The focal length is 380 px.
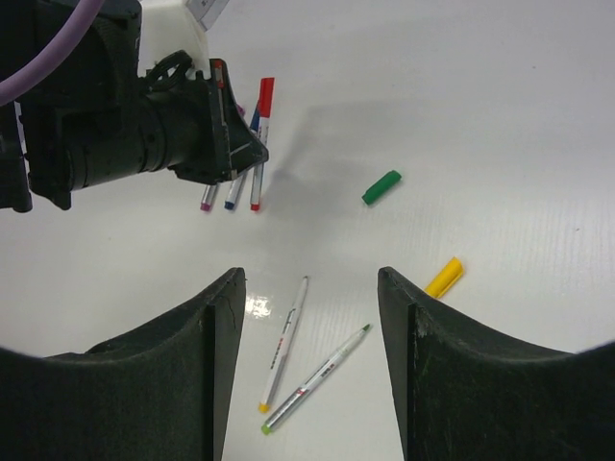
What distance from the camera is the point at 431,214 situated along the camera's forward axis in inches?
13.64

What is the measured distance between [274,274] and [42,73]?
10.42 inches

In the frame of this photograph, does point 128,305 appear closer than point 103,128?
No

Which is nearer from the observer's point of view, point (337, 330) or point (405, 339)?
point (405, 339)

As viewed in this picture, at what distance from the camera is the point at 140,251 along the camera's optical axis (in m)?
0.463

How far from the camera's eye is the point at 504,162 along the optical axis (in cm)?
33.7

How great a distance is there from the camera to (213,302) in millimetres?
106

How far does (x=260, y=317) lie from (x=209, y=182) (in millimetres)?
143

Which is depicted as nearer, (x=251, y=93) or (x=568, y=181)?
(x=568, y=181)

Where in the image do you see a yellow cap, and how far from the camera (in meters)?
[444, 277], 0.317 meters

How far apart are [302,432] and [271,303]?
120mm

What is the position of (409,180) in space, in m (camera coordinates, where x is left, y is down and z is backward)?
(-0.093, -0.054, -0.364)

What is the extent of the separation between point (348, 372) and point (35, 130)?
0.284 metres

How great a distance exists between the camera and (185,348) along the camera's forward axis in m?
0.082

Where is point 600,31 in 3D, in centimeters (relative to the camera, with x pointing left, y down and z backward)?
(-26.2, -18.7, -34.1)

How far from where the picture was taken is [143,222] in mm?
476

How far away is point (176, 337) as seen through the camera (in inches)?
3.19

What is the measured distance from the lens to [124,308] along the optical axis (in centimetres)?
44.4
